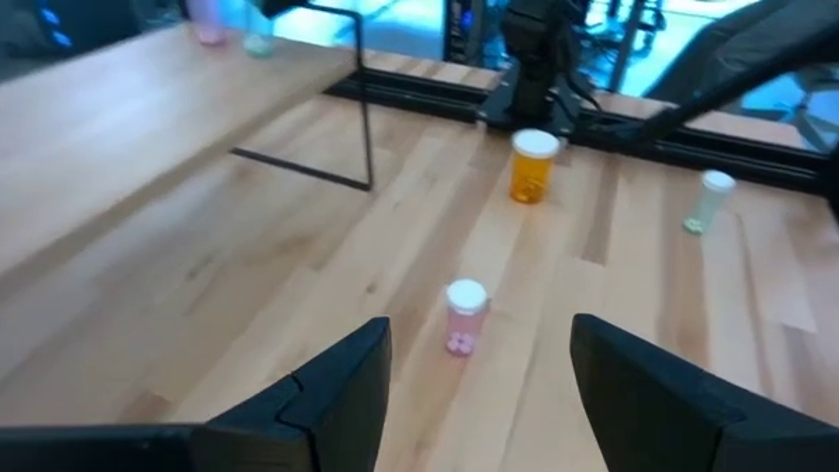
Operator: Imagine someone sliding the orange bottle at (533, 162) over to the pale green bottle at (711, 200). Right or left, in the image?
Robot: Right
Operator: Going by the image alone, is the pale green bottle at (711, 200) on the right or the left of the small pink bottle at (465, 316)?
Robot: Right
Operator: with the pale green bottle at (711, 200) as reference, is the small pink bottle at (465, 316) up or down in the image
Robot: Down
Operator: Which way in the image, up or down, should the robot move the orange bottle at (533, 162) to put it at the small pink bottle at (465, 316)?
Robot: Down
